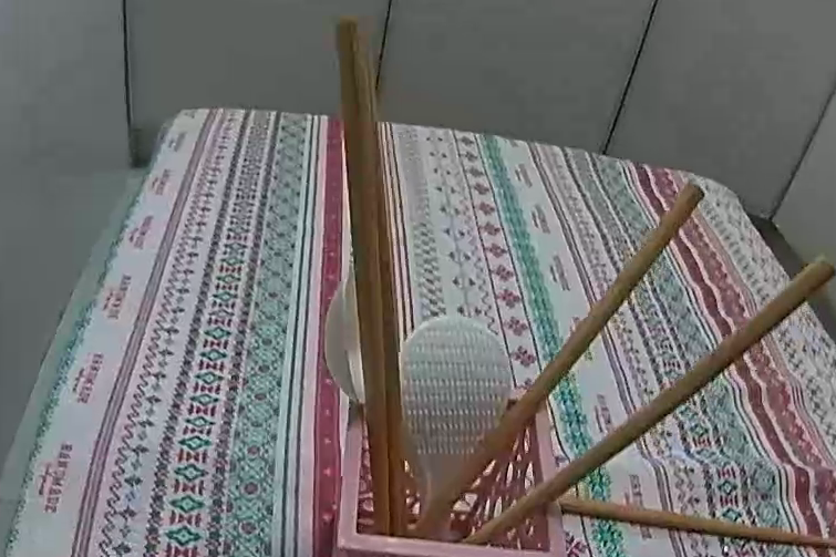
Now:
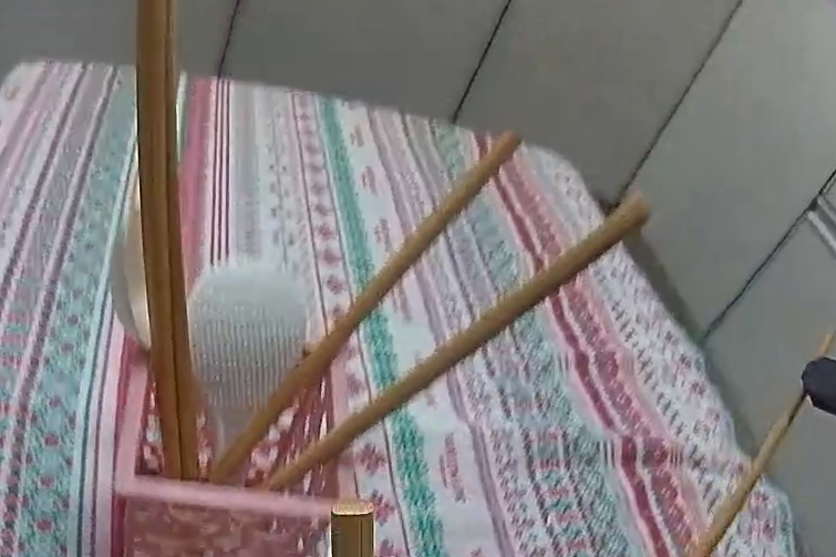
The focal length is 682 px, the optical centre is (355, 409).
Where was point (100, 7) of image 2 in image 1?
[247, 50]
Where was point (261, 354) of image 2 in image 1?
[469, 408]
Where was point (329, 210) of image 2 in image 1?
[504, 250]
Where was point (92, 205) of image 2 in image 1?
[272, 253]
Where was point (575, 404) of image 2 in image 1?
[750, 438]
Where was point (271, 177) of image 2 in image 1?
[445, 219]
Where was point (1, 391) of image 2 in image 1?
[198, 440]
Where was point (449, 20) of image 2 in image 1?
[592, 45]
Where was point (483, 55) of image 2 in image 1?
[629, 79]
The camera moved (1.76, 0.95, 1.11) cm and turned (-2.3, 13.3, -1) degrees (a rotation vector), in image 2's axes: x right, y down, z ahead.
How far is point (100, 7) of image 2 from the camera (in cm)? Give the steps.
Same point in image 1: (247, 50)
Lens distortion: too large to triangulate
Depth by eye ≈ 84.0 cm
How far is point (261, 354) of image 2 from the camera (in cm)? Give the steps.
Same point in image 1: (469, 408)
Lens distortion: small
With the camera's turn undone = (469, 408) rotated by (2.3, -13.3, 1) degrees = (310, 381)
Shift in x = 310 - 261 = 49 px
Pixels from centre = 310 - 355 = -45 px
Depth = (focal length × move right - pixels from centre × move ahead) / shift = (682 × 1.76 - (-45) × 1.11) / 49 = (1200.32 - (-49.95)) / 49 = 1250.27 / 49 = 25.5 cm
